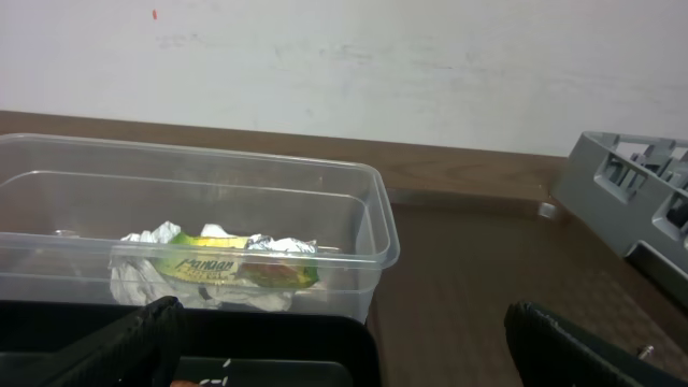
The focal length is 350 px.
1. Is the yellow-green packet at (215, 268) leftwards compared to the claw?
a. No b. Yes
b
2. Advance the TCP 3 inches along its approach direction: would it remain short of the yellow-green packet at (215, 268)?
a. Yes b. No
a
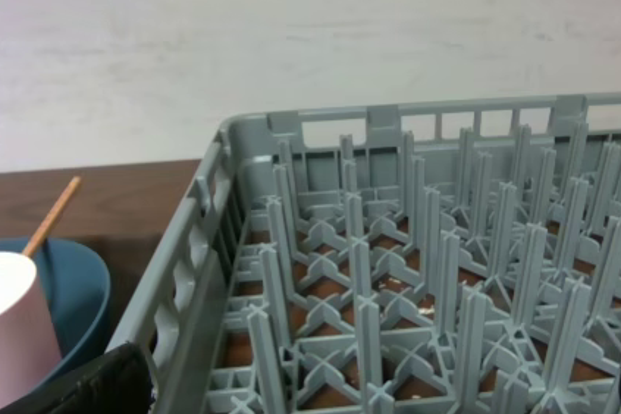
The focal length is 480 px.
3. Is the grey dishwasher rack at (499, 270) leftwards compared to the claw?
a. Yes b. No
b
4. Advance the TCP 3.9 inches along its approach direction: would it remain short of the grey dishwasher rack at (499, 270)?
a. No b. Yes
b
